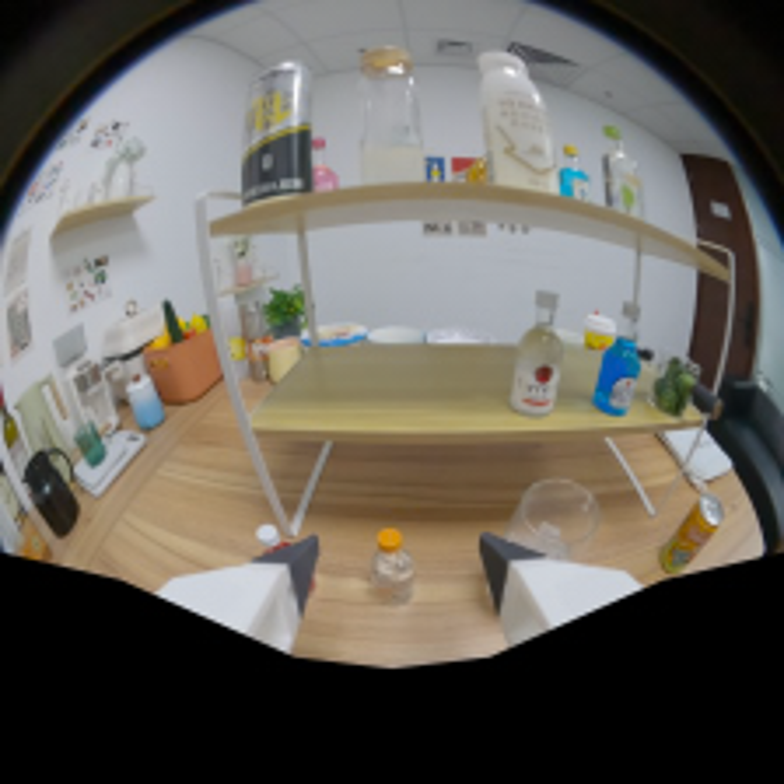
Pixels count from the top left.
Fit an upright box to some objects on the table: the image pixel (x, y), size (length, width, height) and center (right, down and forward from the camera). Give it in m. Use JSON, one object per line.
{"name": "small bottle with orange cap", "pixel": [390, 568], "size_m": [0.033, 0.024, 0.096], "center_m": [0.001, 0.155, 0.224]}

